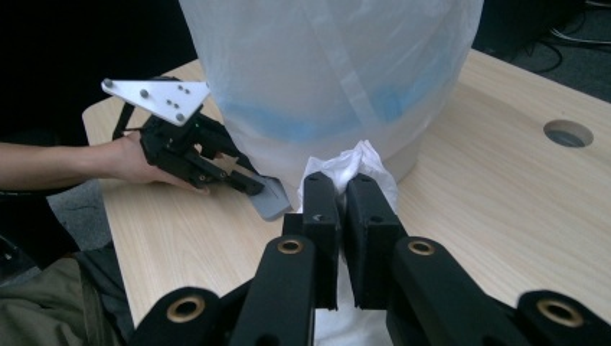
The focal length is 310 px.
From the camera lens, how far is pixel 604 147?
35.3 centimetres

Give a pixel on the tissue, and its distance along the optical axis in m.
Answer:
[346,169], 0.123 m

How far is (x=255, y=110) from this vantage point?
0.223 metres

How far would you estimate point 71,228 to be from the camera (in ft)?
4.060

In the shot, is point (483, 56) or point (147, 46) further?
point (147, 46)

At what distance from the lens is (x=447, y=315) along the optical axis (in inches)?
2.03

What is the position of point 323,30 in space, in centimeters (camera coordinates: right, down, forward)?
(1.0, -7.7, 16.9)

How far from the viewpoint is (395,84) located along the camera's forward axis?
204 mm

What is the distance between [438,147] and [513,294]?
7.10 inches

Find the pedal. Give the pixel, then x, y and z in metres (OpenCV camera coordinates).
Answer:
(270, 201), at (-0.039, 0.031, 0.355)

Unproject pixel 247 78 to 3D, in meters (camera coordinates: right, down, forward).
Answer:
(-0.037, -0.062, 0.202)

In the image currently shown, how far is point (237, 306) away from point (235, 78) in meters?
0.173

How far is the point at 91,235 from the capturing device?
1.202 m

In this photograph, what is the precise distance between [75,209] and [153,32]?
796 millimetres

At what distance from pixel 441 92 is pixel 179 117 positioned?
22.0cm

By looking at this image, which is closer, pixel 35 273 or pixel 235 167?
pixel 235 167

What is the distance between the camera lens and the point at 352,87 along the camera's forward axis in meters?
0.195

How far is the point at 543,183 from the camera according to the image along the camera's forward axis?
333 millimetres

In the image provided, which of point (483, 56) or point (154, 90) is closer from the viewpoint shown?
point (154, 90)
